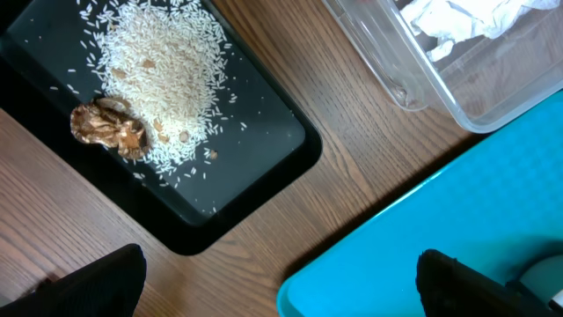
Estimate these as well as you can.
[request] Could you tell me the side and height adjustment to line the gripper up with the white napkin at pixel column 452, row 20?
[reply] Right 137 mm / up 72 mm
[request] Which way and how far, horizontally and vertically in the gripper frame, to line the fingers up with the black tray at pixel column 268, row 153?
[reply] Left 15 mm / down 52 mm
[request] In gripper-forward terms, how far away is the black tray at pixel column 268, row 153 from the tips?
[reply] 197 mm
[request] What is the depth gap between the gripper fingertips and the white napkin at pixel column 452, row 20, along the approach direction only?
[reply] 183 mm
